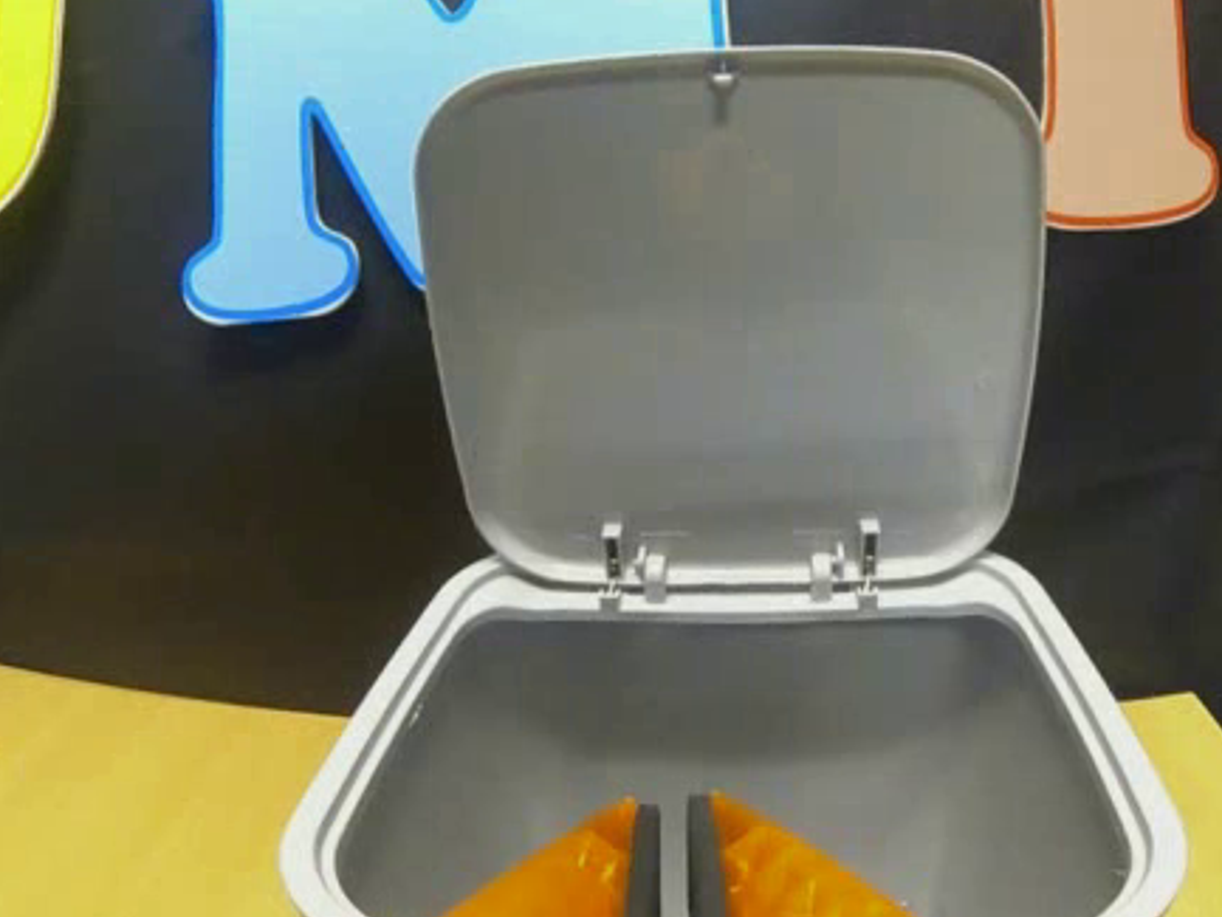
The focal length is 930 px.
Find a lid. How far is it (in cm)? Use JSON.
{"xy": [726, 224], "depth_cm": 24.2}
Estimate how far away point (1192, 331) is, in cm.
50.4
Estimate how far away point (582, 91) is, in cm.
22.3
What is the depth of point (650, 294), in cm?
25.6
